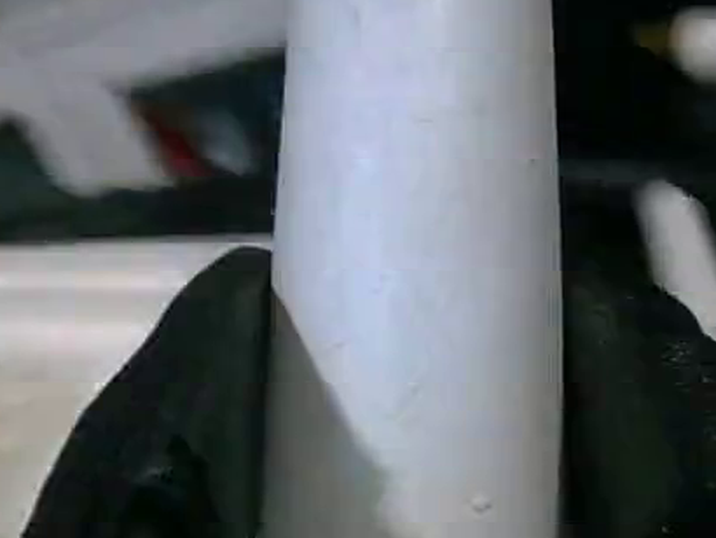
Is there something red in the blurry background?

Yes, on the left

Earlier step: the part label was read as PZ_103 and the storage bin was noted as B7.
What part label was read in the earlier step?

The part label was read as PZ_103.

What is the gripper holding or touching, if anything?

A smooth white tube-like object

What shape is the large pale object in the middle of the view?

Cylindrical

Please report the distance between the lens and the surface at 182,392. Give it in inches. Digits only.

2.8

